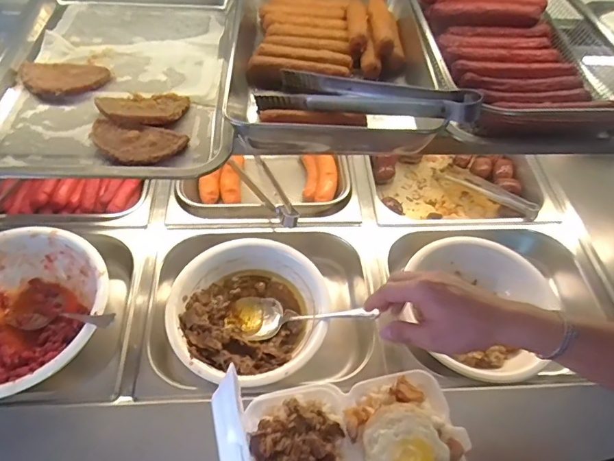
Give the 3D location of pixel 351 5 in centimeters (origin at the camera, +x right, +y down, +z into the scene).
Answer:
(5.4, -27.2, 54.7)

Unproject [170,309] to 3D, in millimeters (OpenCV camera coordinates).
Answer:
(-183, 106, 605)

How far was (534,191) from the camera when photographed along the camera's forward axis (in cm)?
78.6

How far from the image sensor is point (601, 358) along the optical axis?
1.277ft

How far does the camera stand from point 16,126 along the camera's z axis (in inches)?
16.91

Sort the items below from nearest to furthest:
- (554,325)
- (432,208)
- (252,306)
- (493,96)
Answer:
(554,325) → (493,96) → (252,306) → (432,208)

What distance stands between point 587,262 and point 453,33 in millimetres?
420

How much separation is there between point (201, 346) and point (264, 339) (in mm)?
89

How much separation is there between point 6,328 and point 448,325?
59.5 centimetres

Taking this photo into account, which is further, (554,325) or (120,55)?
(120,55)

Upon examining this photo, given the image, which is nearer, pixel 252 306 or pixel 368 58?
pixel 368 58

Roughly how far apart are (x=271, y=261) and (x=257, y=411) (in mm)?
241

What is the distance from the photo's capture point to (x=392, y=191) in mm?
832

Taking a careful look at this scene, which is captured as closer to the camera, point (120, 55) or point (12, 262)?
point (120, 55)

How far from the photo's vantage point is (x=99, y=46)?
0.512m

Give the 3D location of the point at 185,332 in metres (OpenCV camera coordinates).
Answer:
(-0.162, 0.136, 0.602)

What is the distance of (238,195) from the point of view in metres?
0.814

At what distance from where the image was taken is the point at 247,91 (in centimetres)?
48.2

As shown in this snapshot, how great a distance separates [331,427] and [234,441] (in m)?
0.154

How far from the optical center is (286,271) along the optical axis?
26.97 inches

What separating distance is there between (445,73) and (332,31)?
158mm

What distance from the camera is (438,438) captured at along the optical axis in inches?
18.45

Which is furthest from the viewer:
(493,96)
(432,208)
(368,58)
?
(432,208)
